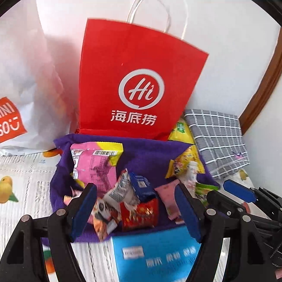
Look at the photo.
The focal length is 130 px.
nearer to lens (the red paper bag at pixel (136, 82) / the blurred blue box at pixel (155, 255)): blurred blue box
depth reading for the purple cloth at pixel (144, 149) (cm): 32.4
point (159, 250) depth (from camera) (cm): 12.8
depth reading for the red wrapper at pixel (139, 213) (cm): 18.4
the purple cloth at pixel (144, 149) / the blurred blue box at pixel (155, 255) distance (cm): 23.7
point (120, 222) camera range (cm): 18.9
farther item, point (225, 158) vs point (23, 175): point (225, 158)
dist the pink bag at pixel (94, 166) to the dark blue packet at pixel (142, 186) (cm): 9.1
